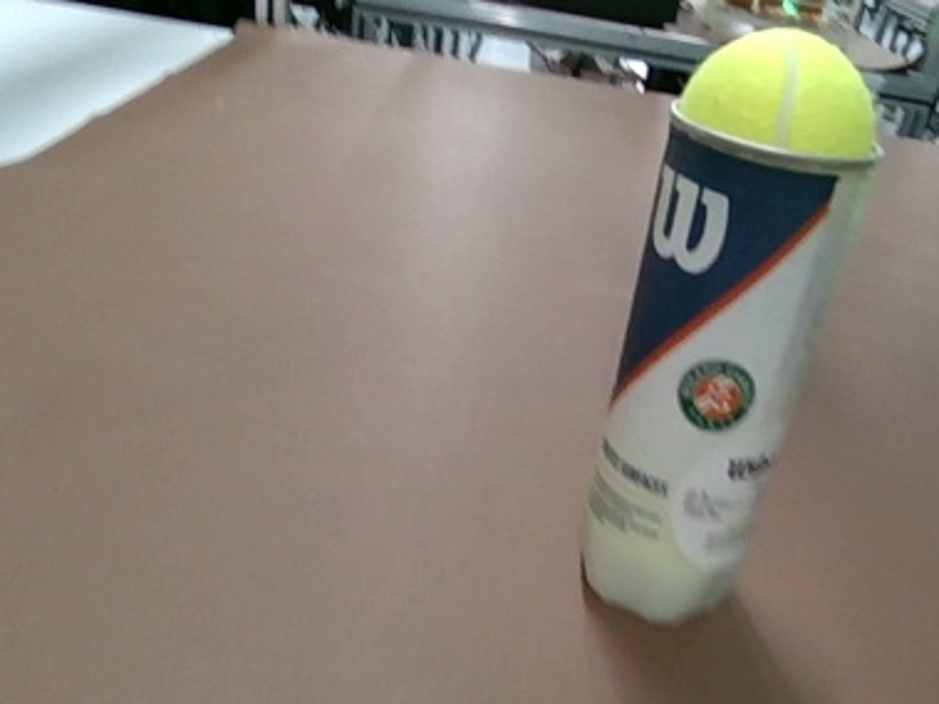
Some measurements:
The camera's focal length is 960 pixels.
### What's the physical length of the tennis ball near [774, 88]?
0.060 metres

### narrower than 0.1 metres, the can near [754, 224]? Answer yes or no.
Yes

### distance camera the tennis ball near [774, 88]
0.314 metres

